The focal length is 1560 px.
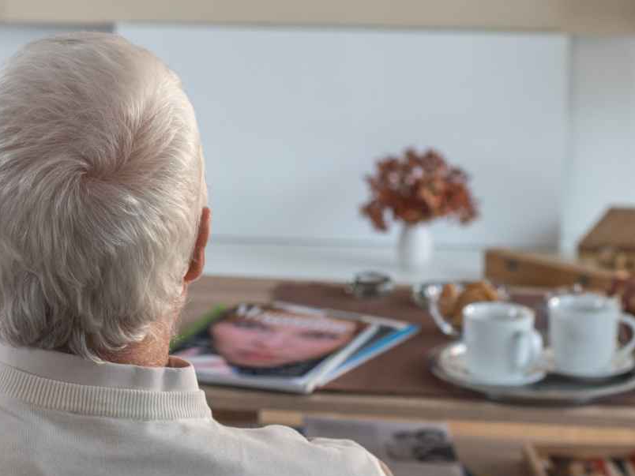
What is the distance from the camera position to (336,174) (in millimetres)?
4223

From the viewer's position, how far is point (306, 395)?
2.19m

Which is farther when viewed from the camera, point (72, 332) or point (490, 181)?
point (490, 181)

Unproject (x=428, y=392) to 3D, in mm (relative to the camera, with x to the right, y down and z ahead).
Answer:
(152, 213, 2191)

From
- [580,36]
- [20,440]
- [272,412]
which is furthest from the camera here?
[580,36]

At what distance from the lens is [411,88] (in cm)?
415

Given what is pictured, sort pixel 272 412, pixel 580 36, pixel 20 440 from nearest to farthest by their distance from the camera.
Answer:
1. pixel 20 440
2. pixel 272 412
3. pixel 580 36

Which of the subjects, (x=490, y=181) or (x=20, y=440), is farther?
(x=490, y=181)

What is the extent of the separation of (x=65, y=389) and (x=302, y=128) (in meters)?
3.04

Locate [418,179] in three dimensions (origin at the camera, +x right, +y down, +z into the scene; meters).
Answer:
(0.25, -0.14, 3.87)

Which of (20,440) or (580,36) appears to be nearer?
(20,440)

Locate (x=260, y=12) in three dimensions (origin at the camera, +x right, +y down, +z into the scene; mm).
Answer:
(-152, -603, 4137)

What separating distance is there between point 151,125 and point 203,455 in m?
0.26

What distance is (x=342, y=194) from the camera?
4.24 m

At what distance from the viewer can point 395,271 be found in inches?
159

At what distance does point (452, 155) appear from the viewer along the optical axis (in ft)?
13.8

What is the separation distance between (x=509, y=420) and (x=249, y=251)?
212 cm

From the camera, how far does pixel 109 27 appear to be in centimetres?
433

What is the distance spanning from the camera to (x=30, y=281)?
3.96 ft

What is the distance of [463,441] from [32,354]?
1.53 metres

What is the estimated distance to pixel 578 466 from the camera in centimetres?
245

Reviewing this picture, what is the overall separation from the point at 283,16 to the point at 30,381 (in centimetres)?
303

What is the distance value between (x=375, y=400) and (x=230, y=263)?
1.93m
